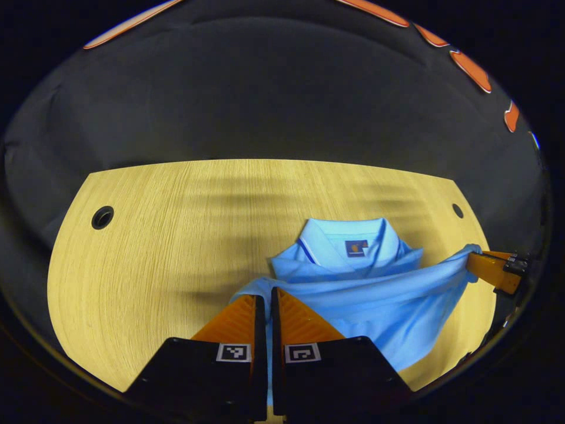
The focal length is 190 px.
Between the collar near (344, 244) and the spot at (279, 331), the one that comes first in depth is the spot at (279, 331).
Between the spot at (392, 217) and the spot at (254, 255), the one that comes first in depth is the spot at (254, 255).
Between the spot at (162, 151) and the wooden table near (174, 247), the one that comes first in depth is the wooden table near (174, 247).
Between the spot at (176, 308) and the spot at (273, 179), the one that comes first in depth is the spot at (176, 308).
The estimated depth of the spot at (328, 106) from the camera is 27.0 centimeters.
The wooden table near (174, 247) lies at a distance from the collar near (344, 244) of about 24.0 centimeters.
